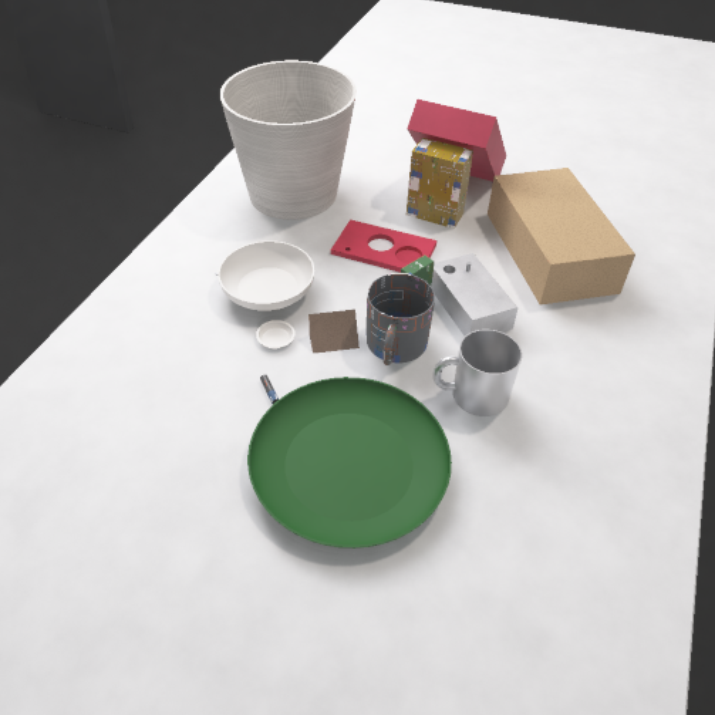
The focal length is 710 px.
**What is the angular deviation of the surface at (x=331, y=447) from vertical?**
90°

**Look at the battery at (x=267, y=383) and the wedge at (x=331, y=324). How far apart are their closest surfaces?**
3 in

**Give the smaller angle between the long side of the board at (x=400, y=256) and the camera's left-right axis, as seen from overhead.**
21°

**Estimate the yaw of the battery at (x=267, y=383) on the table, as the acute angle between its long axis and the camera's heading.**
27°

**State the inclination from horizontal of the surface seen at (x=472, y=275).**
4°

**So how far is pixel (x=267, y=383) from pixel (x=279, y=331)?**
4 in

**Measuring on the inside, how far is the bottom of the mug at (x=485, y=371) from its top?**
3 in

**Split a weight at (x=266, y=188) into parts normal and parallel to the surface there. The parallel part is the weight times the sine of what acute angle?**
80°

